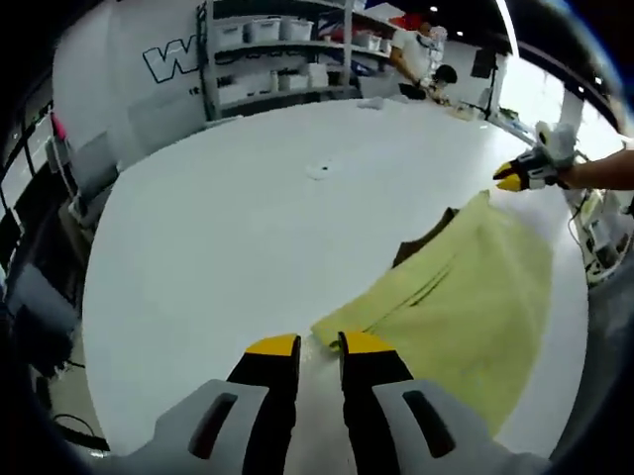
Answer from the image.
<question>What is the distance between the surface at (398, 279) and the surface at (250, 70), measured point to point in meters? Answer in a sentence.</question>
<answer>In the real scene, the surface at (398, 279) and the surface at (250, 70) are separated by 2.642 meters, point to point.</answer>
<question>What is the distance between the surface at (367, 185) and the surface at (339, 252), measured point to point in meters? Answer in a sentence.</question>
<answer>In the real scene, the surface at (367, 185) and the surface at (339, 252) are separated by 0.147 meters, point to point.</answer>
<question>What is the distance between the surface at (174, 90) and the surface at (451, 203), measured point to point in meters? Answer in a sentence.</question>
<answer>In the real scene, the surface at (174, 90) and the surface at (451, 203) are separated by 2.457 meters, point to point.</answer>
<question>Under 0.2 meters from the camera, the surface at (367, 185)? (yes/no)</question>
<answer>No.</answer>
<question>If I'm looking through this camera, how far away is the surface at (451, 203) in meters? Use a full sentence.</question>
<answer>The distance between the camera and the surface at (451, 203) comes out to 0.297 meters.</answer>
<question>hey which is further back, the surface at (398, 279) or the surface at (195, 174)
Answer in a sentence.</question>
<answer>Of the surface at (398, 279) and the surface at (195, 174), the one sitting further away is the surface at (195, 174).</answer>
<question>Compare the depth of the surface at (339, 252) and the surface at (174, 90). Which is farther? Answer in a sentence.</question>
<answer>Between the surface at (339, 252) and the surface at (174, 90), the more distant from the lens is the surface at (174, 90).</answer>
